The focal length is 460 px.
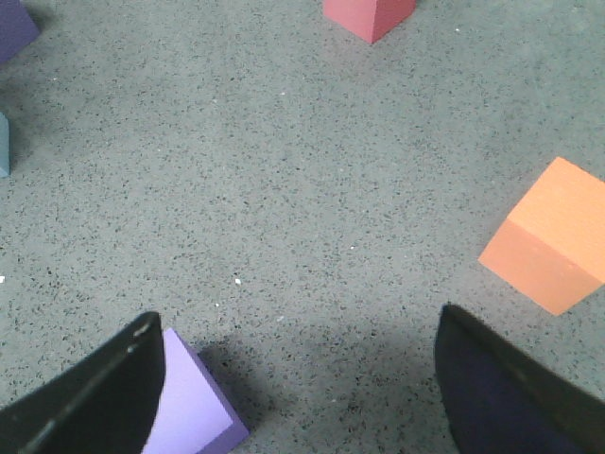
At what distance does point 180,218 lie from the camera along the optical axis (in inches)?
13.71

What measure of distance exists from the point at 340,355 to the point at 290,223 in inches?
3.96

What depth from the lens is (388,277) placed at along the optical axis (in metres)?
0.321

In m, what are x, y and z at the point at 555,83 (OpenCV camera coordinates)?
(0.220, -0.114, 0.404)

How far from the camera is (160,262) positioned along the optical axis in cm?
33.1

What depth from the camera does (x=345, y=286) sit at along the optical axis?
319 millimetres

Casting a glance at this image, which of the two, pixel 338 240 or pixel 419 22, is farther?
pixel 419 22

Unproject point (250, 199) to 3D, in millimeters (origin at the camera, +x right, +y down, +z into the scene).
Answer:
(-37, -13, 355)

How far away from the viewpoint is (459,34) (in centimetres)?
43.7

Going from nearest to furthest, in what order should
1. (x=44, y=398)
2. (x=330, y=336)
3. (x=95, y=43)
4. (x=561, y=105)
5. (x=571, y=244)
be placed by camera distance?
1. (x=44, y=398)
2. (x=571, y=244)
3. (x=330, y=336)
4. (x=561, y=105)
5. (x=95, y=43)

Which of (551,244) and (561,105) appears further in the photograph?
(561,105)

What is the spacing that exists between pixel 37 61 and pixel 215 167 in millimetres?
213

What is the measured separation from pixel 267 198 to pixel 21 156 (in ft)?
0.674

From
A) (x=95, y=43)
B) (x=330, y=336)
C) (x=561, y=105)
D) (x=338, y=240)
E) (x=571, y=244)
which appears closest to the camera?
(x=571, y=244)

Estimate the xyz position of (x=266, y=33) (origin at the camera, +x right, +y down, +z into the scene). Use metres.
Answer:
(-0.032, -0.173, 0.444)

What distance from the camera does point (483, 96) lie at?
39.9 centimetres

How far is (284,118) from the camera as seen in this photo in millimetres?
393

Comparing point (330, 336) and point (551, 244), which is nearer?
point (551, 244)

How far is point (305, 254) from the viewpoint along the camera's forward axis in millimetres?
331

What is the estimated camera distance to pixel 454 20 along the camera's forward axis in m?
0.447

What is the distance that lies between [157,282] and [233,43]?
9.50 inches

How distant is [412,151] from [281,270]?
145 mm

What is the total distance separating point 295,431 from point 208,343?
7.6 centimetres
